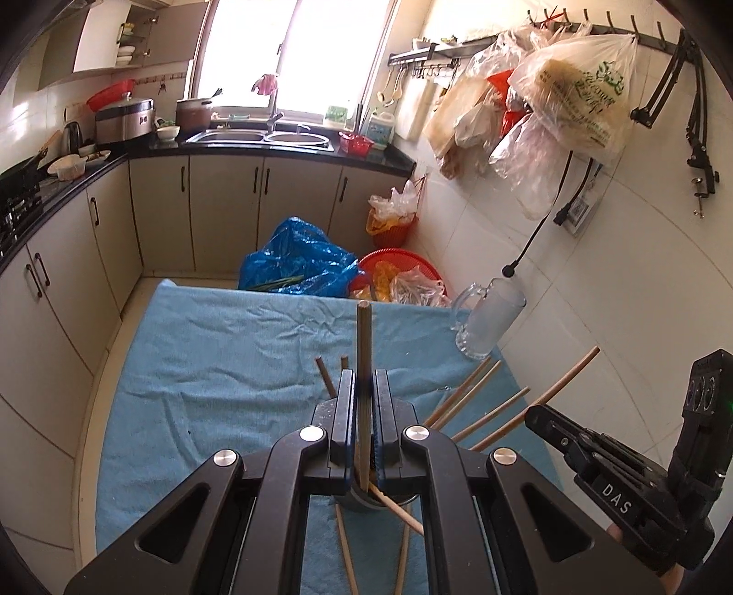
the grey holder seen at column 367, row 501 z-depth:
22.1 centimeters
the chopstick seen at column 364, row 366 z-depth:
11.5 centimeters
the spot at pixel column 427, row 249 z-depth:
113.2 centimeters
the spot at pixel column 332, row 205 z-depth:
132.0 centimeters
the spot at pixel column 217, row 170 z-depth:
105.8 centimeters
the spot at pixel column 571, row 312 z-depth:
50.8 centimeters
